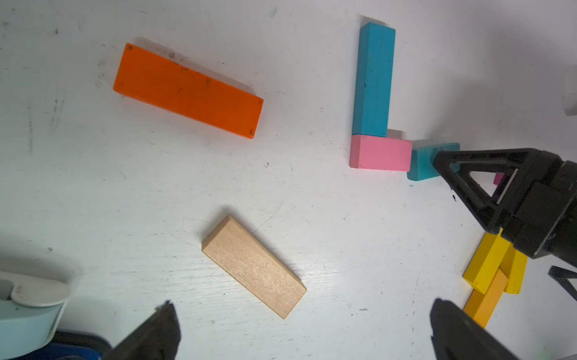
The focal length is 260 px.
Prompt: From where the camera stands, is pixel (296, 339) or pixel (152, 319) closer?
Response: Pixel (152, 319).

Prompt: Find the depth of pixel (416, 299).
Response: 0.285 m.

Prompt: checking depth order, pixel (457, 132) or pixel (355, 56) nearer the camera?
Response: Pixel (355, 56).

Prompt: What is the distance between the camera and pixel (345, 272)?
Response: 0.250 m.

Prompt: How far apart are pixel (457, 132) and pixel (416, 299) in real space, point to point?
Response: 0.181 m.

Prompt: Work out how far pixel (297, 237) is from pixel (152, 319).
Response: 0.150 m.

